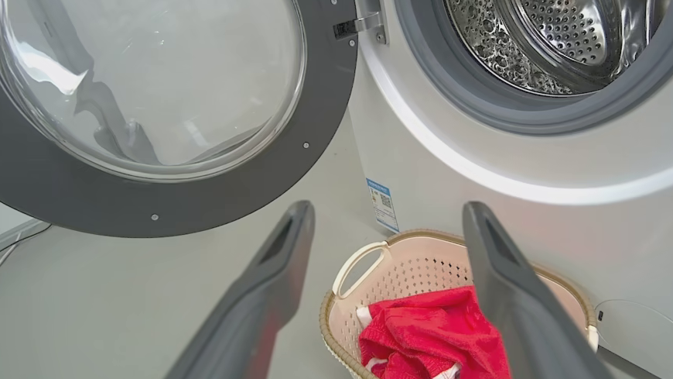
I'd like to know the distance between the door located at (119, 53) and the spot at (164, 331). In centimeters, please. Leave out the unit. 48.4
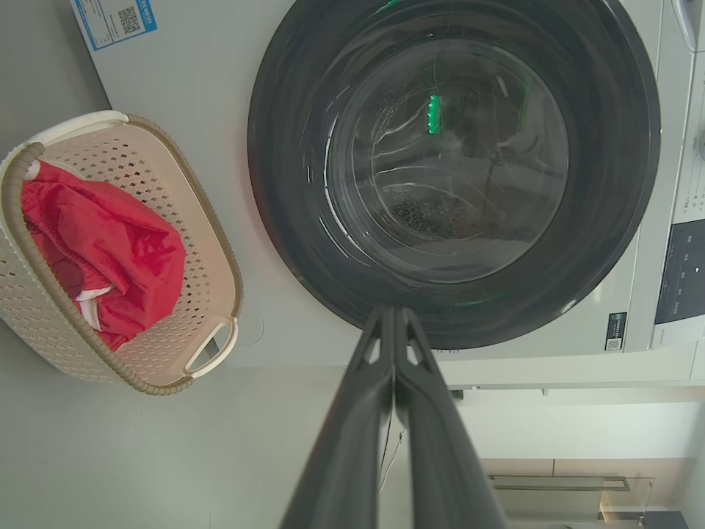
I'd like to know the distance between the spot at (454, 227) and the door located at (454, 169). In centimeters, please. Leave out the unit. 7.0
